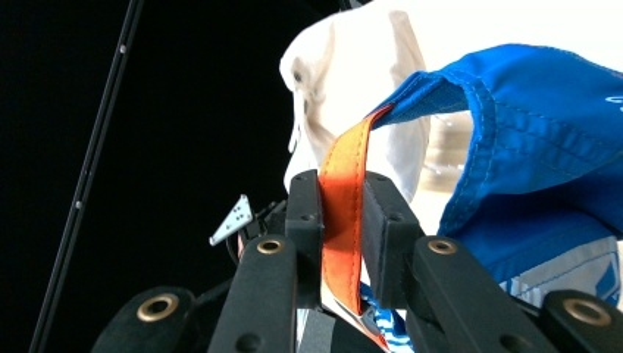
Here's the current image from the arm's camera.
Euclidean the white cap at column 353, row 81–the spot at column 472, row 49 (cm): 24.8
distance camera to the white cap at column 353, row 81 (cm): 29.5
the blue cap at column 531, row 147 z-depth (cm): 10.1
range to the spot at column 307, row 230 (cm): 7.7
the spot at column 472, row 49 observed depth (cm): 43.8
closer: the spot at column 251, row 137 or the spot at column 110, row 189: spot at column 110, row 189
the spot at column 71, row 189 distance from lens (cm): 101.6
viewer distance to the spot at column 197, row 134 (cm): 124.1
